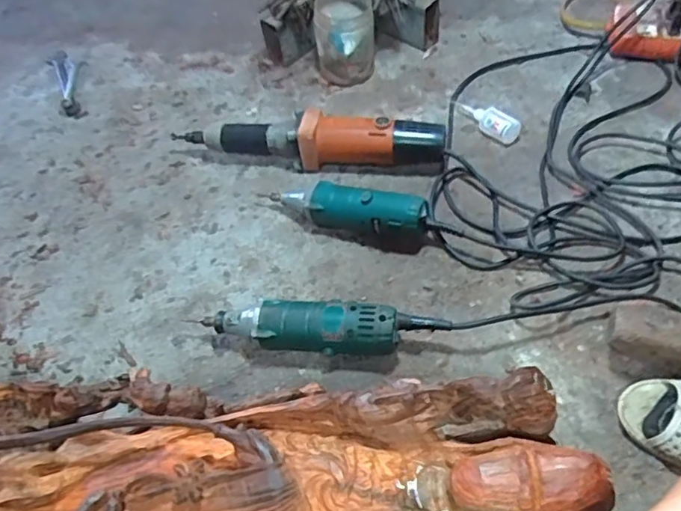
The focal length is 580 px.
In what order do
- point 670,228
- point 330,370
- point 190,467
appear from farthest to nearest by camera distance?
point 670,228 > point 330,370 > point 190,467

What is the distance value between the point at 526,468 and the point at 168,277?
1.657ft

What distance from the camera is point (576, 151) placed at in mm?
799

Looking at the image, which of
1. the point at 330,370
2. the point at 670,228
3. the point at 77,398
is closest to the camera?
the point at 77,398

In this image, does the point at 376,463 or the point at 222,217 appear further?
the point at 222,217

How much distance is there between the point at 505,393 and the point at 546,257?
289mm

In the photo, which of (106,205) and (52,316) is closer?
(52,316)

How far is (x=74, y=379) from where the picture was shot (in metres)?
0.645

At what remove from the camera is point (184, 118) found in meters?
0.945

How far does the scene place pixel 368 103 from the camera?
0.915 metres

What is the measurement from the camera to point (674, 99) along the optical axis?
842mm

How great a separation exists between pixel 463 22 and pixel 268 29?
0.349 m

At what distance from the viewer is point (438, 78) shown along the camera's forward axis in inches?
37.43

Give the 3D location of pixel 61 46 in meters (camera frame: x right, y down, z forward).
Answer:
(-0.512, -0.387, 1.104)

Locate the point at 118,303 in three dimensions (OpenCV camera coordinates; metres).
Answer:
(-0.264, 0.057, 0.711)

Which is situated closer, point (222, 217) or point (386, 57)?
point (222, 217)

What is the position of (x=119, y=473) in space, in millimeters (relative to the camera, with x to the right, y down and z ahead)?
(-150, 149, 406)

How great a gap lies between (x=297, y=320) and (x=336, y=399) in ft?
0.670

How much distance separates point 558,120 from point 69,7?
0.972 metres

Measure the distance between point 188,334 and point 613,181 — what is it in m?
0.572

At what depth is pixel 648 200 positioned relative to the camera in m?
0.715

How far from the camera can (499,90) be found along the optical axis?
2.957 feet

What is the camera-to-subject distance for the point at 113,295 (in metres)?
0.717
